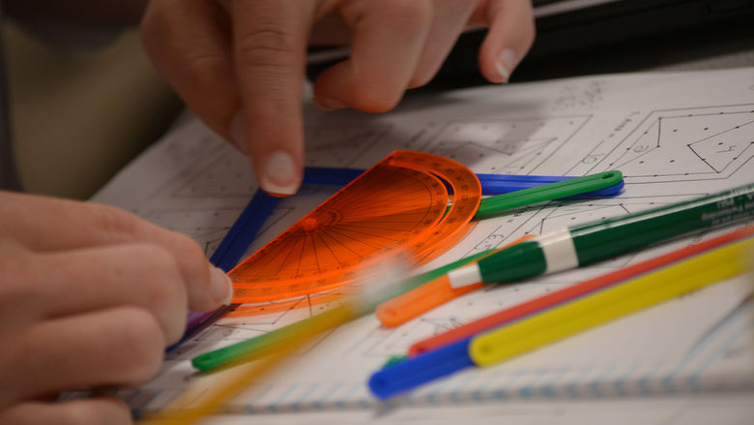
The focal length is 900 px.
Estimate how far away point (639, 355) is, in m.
0.19
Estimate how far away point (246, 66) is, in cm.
25.5
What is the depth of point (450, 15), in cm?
28.3
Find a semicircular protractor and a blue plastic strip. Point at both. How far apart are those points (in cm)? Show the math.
Semicircular protractor: pixel (363, 228), depth ≈ 25.7 cm
Blue plastic strip: pixel (486, 181), depth ≈ 26.2 cm
Difference across the image ≈ 3.8 cm
Depth difference = 26.2 - 25.7 = 0.5 cm
Distance = √(difference across the image² + depth difference²) = √(3.8² + 0.5²) = 3.8 cm
